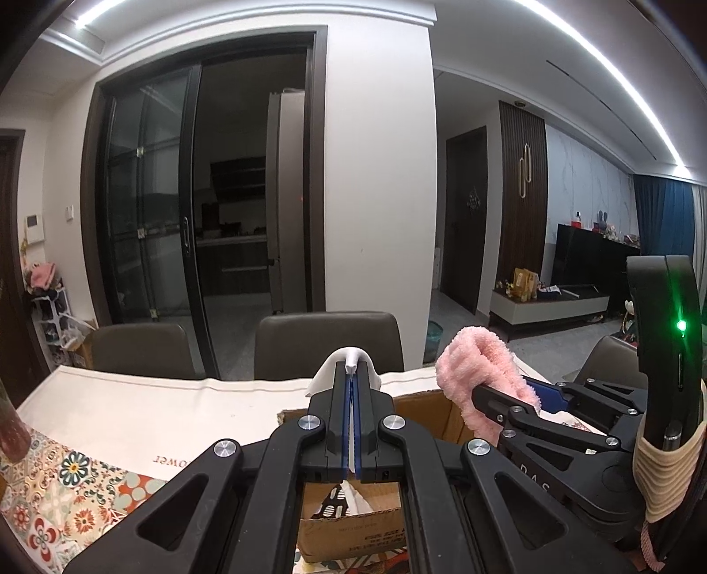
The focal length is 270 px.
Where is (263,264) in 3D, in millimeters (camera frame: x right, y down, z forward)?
(-1051, -430, 3145)

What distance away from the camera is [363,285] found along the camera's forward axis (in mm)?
1411

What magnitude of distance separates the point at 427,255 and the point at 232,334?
1822 millimetres

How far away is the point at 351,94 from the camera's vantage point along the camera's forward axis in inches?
42.05

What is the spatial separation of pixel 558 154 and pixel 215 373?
3.816 m

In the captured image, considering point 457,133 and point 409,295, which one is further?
point 457,133

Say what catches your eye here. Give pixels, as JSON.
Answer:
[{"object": "covering", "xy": [62, 495]}]

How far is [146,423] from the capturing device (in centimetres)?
39.3

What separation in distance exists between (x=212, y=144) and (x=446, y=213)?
3195mm

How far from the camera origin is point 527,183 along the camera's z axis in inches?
80.90

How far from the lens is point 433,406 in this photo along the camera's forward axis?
0.326 metres

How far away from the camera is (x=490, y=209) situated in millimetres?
2378

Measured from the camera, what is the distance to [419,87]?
1081 millimetres

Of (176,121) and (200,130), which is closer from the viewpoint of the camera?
(176,121)

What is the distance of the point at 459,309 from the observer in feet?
9.761

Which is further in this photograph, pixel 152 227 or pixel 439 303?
pixel 439 303

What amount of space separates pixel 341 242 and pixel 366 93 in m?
0.801

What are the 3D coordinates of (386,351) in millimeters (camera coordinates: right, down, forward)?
(92, 128, 674)
